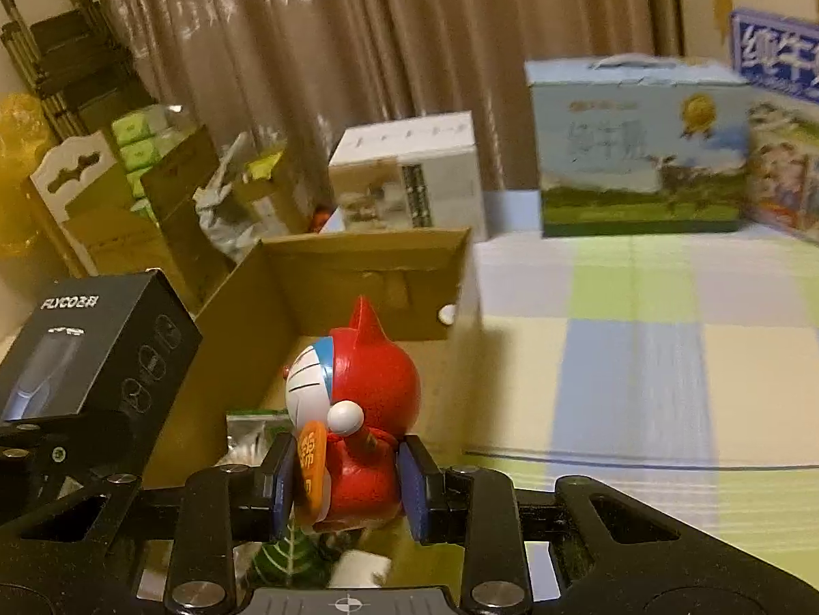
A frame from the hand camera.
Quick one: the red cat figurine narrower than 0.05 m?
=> yes
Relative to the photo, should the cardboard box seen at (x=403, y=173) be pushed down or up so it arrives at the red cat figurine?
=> down
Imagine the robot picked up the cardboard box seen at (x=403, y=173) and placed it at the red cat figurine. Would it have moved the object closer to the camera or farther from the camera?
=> closer
